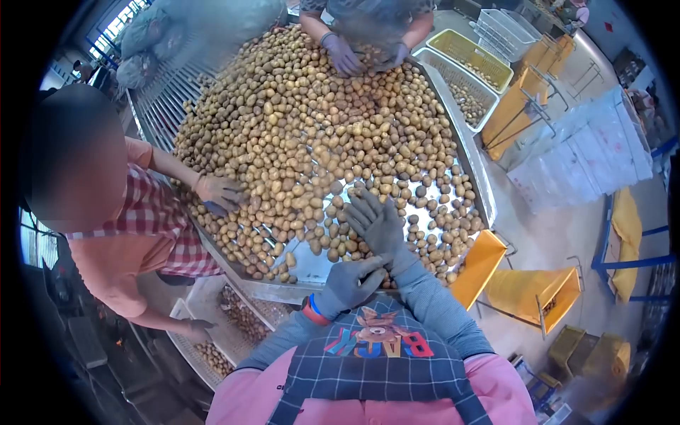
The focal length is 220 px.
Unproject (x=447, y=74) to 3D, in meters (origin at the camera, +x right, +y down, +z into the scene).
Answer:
(0.602, -0.840, 1.122)

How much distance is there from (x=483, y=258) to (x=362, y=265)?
89.8 centimetres

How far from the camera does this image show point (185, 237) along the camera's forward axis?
51.2 cm

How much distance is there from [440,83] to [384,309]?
73.1 centimetres

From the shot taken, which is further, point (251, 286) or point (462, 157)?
point (462, 157)

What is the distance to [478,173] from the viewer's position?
1.969 feet

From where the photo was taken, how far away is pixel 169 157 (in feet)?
1.527

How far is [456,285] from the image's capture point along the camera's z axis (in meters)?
0.926

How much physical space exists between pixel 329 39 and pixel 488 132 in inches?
59.57

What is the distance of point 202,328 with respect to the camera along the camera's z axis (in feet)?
1.657

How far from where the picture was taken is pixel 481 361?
0.692ft

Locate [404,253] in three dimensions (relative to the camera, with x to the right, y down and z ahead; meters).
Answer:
(0.098, 0.093, 0.403)

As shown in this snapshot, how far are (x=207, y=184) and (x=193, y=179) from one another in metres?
0.052

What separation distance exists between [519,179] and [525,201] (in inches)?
8.40

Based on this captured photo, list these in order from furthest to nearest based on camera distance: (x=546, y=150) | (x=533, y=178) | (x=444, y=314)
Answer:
1. (x=533, y=178)
2. (x=546, y=150)
3. (x=444, y=314)

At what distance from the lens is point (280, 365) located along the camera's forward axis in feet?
0.732

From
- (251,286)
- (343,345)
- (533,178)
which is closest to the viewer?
(343,345)

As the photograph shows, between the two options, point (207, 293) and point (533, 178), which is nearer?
point (207, 293)

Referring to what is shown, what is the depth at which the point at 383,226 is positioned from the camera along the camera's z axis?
444 mm

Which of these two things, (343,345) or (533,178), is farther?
(533,178)

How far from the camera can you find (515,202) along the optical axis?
149.1 cm

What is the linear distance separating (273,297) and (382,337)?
0.402 meters

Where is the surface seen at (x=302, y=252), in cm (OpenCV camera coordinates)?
(-15.2, 14.2, 62.7)
